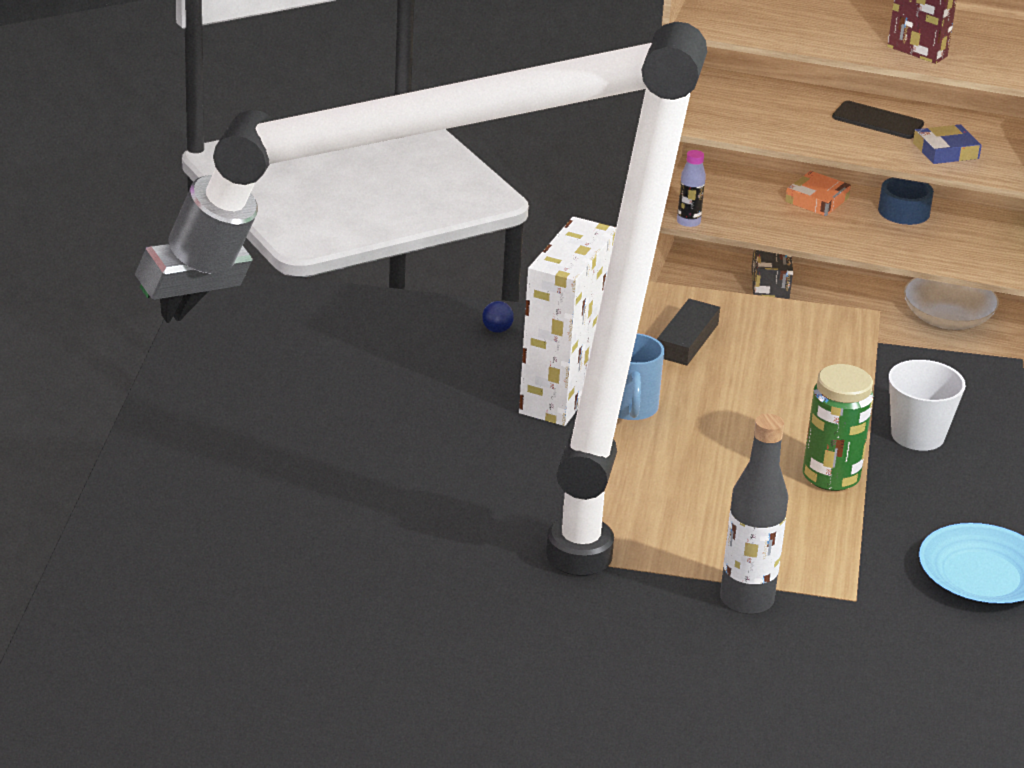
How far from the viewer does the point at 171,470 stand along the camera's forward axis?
292.5 centimetres

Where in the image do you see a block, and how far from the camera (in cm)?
[689,331], 318.8 cm

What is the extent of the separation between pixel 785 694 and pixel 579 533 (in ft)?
0.97

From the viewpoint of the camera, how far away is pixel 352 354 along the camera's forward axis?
3.15 m

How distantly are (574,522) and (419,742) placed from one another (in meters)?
0.34

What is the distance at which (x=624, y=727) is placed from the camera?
2.59 metres

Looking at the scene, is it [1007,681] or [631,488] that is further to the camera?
[631,488]

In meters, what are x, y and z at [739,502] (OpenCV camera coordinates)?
(0.241, 0.126, 2.690)

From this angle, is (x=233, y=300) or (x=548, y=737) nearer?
(x=548, y=737)

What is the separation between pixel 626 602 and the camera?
9.062 feet

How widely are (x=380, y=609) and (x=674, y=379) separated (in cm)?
59.1

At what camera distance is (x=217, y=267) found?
267.6 centimetres

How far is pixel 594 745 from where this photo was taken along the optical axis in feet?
8.41

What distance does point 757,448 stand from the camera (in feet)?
8.73

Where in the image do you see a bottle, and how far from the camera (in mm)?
[756,524], 2691 mm

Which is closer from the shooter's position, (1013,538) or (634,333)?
(634,333)

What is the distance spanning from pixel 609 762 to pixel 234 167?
71.4 cm

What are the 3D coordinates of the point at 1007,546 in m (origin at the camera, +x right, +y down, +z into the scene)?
(0.560, 0.184, 2.866)

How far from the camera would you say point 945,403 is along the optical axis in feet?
9.82
